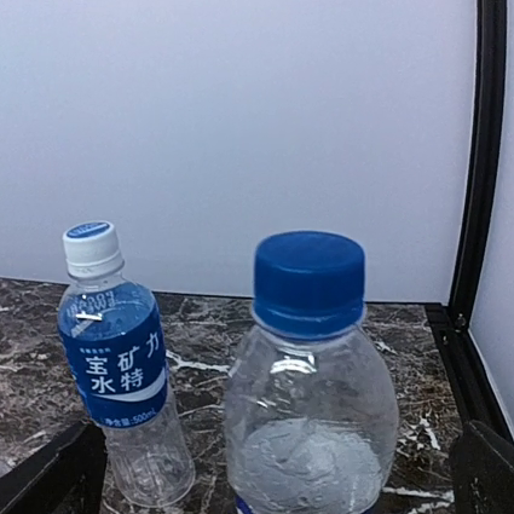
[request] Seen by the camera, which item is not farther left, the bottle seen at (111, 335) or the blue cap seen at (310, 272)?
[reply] the blue cap
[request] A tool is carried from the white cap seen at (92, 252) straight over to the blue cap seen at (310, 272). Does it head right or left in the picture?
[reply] right
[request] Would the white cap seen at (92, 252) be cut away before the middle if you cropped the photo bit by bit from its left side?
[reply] yes
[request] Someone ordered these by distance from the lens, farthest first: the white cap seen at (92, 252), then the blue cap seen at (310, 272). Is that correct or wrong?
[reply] correct
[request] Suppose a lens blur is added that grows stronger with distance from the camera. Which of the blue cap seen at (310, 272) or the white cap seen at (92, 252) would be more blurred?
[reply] the white cap
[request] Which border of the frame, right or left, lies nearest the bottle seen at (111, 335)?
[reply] left
